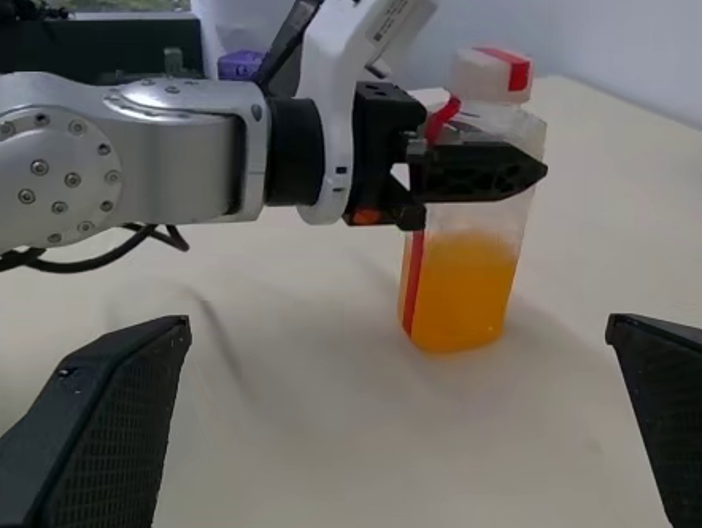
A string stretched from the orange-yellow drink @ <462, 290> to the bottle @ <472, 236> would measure 35 millimeters.
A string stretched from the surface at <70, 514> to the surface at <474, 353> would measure 313 millimeters.
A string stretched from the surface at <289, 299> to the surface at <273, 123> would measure 152 millimeters.
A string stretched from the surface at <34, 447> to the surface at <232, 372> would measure 274 millimeters.
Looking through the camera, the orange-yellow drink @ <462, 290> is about 351 millimeters away.
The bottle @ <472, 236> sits 332 millimeters from the camera.
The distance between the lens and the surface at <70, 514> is 61 millimeters.
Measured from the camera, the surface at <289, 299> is 394 millimeters away.
